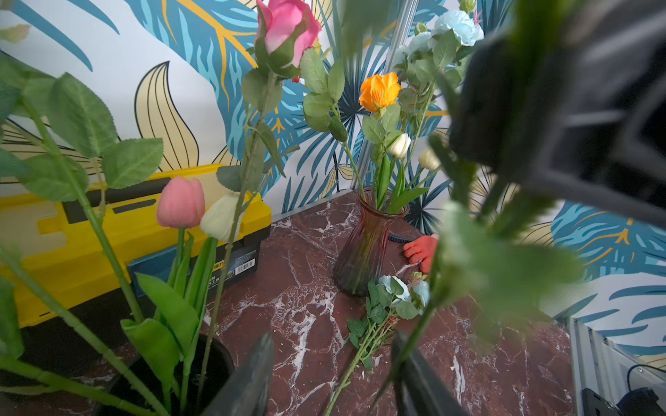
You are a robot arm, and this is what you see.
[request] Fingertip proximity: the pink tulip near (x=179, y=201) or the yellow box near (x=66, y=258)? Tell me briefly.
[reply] The pink tulip, it's closer.
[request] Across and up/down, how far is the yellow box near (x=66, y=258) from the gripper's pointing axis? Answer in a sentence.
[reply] Move the gripper 279 mm to the left and 67 mm down.
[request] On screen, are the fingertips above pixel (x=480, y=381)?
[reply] Yes.
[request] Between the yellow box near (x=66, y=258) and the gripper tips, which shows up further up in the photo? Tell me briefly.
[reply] The yellow box near (x=66, y=258) is further up in the photo.
